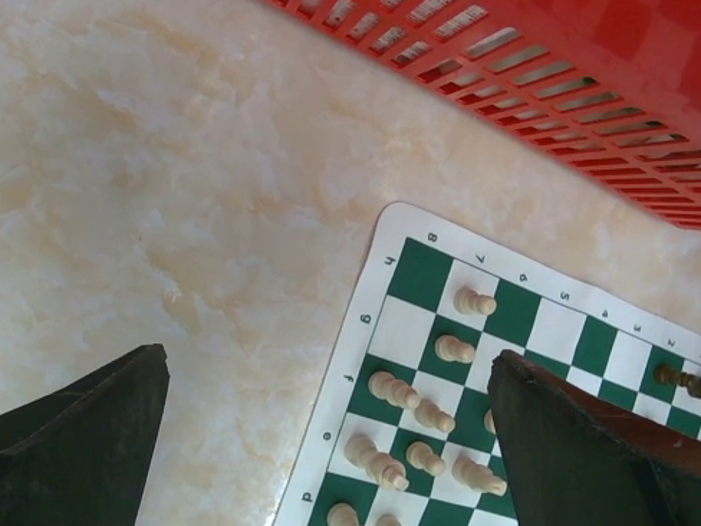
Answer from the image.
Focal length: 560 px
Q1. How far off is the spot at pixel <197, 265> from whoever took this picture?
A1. 11.7 inches

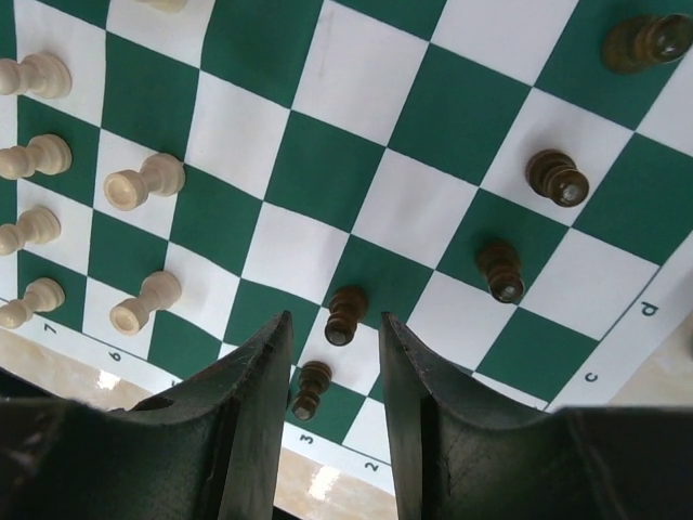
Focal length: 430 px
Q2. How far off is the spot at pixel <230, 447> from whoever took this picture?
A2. 2.5 inches

